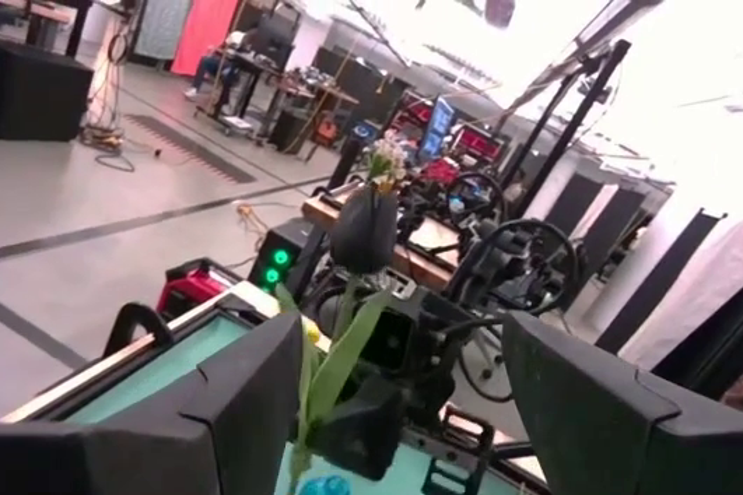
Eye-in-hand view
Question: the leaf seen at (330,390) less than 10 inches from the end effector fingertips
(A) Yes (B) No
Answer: (A)

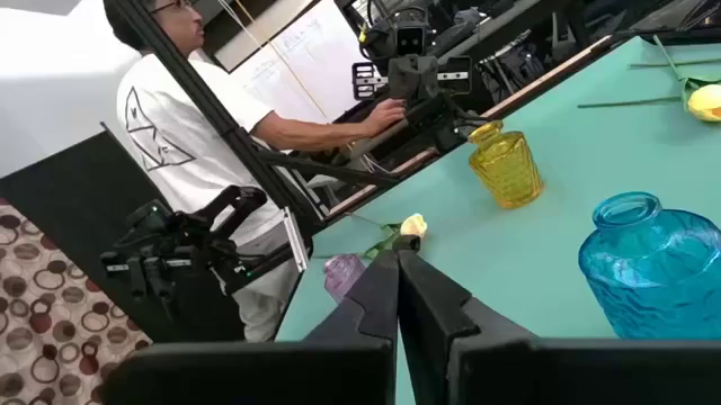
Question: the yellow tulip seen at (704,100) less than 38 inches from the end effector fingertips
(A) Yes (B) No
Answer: (A)

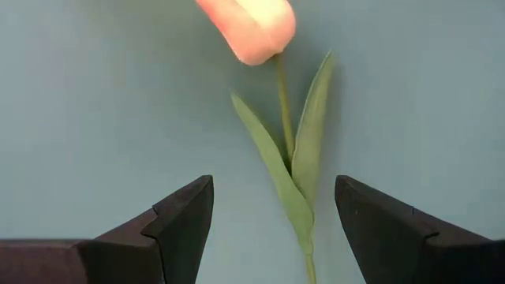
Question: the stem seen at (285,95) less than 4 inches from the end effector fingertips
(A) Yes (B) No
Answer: (A)

